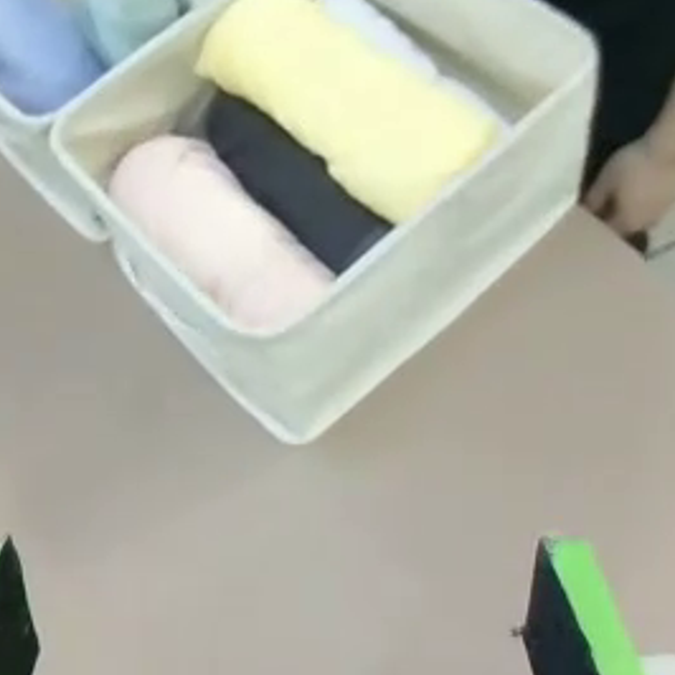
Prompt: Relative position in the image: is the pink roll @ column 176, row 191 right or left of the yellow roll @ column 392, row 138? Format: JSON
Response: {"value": "left"}

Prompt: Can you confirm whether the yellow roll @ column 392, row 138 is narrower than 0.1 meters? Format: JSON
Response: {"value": true}

